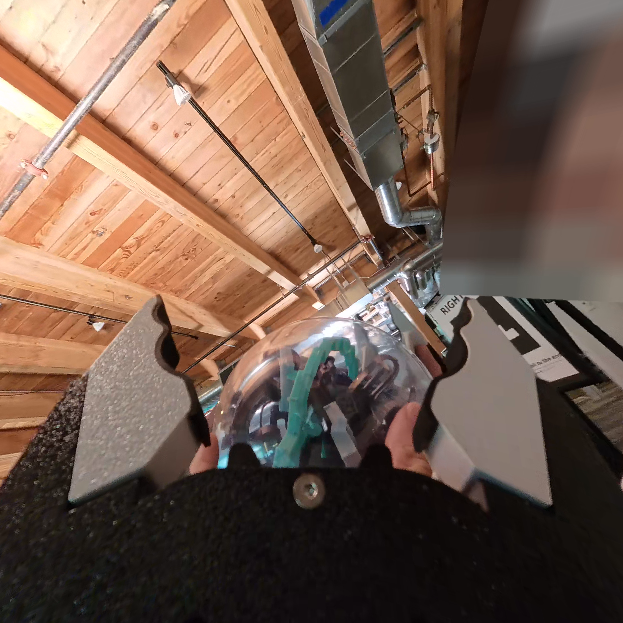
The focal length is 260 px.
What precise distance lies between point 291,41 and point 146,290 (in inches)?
107.92

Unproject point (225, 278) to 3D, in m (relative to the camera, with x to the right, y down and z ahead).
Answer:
(-1.184, -0.451, 3.580)

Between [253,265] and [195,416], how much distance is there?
3.109m

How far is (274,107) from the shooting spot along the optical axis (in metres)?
2.192

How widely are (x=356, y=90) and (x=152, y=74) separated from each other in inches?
53.36

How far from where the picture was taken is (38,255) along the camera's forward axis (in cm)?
224.5

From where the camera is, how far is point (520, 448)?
2.40 inches

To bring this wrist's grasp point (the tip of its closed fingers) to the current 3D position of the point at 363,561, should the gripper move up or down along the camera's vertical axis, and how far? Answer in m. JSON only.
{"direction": "down", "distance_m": 0.054}

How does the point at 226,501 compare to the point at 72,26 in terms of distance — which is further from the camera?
the point at 72,26

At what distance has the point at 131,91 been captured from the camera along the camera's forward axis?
5.754 ft

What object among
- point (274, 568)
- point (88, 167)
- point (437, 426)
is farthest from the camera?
point (88, 167)

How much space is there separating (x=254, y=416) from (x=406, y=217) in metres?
3.220

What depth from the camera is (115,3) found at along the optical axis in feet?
4.780

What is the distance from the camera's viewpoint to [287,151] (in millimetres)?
2544

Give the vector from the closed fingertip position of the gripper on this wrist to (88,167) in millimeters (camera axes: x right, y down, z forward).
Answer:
(-1689, -1075, 1826)

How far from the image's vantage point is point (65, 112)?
5.022 feet

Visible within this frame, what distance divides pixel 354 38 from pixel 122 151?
5.365 ft

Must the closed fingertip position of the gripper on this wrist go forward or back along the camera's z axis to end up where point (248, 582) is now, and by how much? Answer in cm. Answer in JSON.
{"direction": "back", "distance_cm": 11.3}

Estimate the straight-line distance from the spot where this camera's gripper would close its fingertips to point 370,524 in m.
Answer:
0.119

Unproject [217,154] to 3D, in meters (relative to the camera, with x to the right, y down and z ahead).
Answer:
(-0.823, -1.376, 2.298)

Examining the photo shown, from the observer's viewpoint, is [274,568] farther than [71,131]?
No

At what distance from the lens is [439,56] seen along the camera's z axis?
84.04 inches

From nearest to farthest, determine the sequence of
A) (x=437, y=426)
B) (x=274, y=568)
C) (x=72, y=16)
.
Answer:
1. (x=274, y=568)
2. (x=437, y=426)
3. (x=72, y=16)

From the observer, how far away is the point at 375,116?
1756 millimetres

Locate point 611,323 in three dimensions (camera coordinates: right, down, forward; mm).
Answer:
(1430, 59, 1245)

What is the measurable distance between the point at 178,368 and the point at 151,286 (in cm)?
181.4

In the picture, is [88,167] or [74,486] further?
[88,167]
